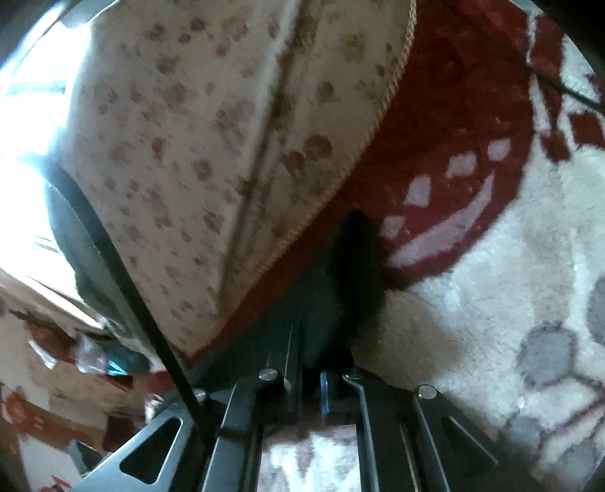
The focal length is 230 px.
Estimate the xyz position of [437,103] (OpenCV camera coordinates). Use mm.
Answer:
(90, -112, 109)

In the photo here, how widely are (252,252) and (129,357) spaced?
47.03 inches

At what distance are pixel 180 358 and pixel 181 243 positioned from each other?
38.6 cm

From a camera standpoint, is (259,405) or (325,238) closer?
(259,405)

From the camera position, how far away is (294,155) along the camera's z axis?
190 millimetres

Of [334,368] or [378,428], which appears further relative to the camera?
[334,368]

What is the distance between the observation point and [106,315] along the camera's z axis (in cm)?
46.5

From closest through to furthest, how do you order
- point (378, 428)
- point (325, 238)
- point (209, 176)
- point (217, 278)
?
point (378, 428) → point (325, 238) → point (209, 176) → point (217, 278)

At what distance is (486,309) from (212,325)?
418 millimetres

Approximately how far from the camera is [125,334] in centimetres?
53.7

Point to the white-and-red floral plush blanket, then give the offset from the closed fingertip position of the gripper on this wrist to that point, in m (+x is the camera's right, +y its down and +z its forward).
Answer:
(473, 288), offset (0.068, -0.029, -0.052)

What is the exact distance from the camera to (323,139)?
17.7 cm

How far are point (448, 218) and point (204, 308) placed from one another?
371mm

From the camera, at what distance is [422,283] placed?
10.1cm

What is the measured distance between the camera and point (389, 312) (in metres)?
0.111

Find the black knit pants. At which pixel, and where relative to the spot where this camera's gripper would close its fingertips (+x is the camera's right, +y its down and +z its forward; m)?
(356, 265), offset (0.028, -0.038, 0.002)

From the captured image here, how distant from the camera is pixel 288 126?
0.174 meters

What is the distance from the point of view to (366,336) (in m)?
0.117

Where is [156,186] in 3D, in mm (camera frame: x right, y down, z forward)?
(-212, -117, 269)
